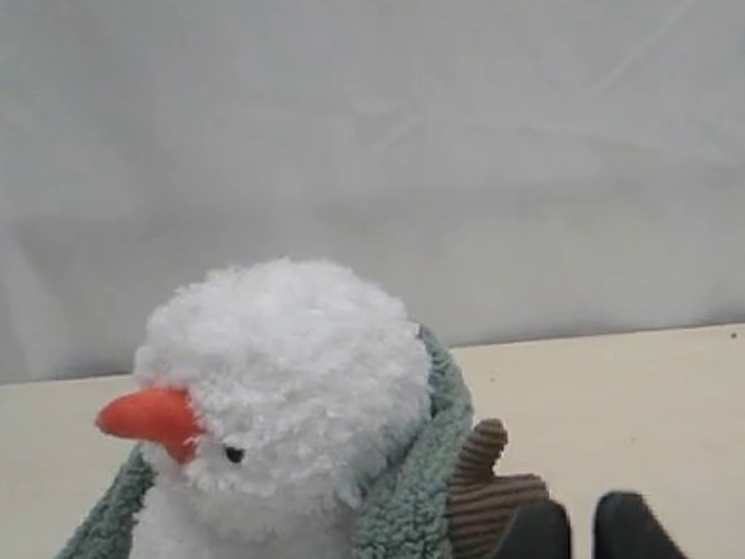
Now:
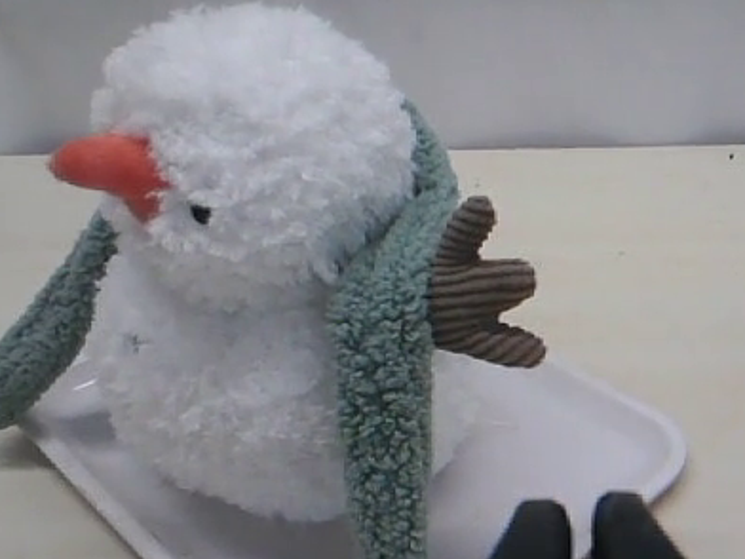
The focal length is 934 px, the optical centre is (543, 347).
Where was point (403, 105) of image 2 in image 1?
[419, 335]
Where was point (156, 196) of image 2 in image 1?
[194, 441]
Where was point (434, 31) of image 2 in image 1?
[445, 240]
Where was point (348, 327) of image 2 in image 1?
[372, 551]
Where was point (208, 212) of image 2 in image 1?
[241, 452]
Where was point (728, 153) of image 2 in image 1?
[731, 332]
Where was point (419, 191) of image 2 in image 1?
[435, 411]
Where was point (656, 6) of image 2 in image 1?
[650, 205]
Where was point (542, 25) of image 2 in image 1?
[545, 228]
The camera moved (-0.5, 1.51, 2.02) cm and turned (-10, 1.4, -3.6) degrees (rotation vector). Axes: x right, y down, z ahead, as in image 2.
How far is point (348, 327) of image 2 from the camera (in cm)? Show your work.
Same point in image 1: (372, 551)
Lens distortion: small
With the camera's turn undone = (372, 551) rotated by (10, -1.4, 3.6) degrees = (345, 374)
Shift in y = 374 - 327 = 47 px
Pixels from centre = 374 - 347 = 27 px
Depth = (focal length * move down - pixels from centre * move ahead) / shift = (934 * 1.51 - 27 * 2.02) / 47 = (1410.34 - 54.54) / 47 = 1355.8 / 47 = 28.8 cm
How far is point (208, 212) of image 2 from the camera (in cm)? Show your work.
Same point in image 1: (241, 452)
Lens distortion: small
With the camera's turn undone = (241, 452) rotated by (10, -1.4, 3.6) degrees = (215, 269)
Shift in y = 269 - 212 = 57 px
Pixels from centre = 269 - 347 = -78 px
Depth = (focal length * move down - pixels from centre * move ahead) / shift = (934 * 1.51 - (-78) * 2.02) / 57 = (1410.34 - (-157.56)) / 57 = 1567.9 / 57 = 27.5 cm
